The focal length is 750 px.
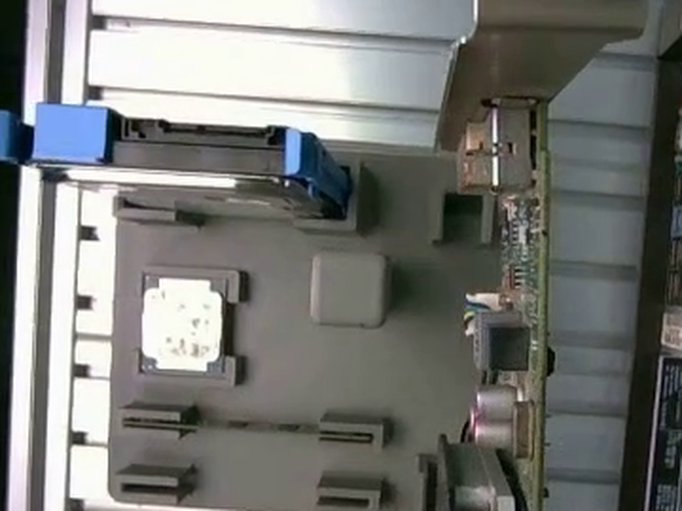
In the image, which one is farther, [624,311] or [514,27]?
[624,311]

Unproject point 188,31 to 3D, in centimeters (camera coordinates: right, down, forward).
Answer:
(-8.5, -12.6, 45.0)

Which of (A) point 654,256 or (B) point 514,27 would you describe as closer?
(B) point 514,27

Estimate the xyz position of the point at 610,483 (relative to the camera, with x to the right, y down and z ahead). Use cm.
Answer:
(15.6, 13.2, 40.6)

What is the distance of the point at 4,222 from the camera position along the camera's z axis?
1.331m

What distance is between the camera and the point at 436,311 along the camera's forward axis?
0.418m

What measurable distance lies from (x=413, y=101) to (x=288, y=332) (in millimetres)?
148

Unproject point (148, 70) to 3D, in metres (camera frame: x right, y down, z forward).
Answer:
(-0.107, -0.104, 0.451)

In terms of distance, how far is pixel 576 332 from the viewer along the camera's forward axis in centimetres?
41.2

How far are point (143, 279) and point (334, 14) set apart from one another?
0.183 meters

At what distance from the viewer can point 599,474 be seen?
1.337 ft

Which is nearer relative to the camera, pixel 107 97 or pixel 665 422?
pixel 665 422

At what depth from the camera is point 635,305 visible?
0.406m

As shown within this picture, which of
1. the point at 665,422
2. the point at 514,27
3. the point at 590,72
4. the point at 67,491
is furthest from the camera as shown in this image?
the point at 67,491

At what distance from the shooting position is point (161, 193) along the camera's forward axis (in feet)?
1.087

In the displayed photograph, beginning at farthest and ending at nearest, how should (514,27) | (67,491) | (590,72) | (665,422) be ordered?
(67,491)
(590,72)
(665,422)
(514,27)

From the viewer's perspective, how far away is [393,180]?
424mm

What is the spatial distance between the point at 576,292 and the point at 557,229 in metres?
0.037

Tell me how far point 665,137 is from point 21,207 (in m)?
0.365

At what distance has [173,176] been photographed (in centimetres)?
28.8

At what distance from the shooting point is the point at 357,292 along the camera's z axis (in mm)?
283

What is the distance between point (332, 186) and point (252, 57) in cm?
13.6

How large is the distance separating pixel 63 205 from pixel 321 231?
15.6 cm
